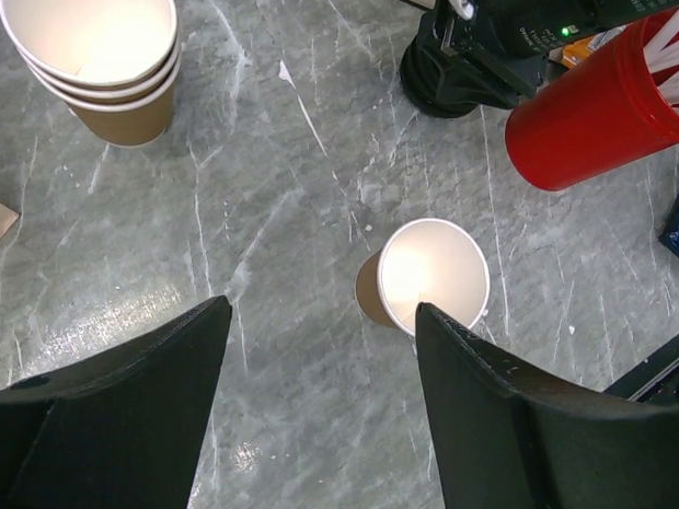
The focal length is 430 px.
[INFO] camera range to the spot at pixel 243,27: 39.1 cm
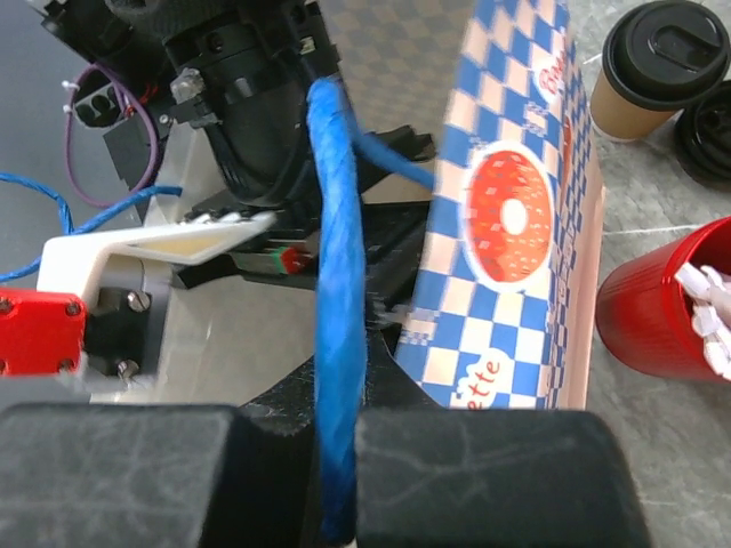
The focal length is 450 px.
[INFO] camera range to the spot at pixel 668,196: 41.1 cm
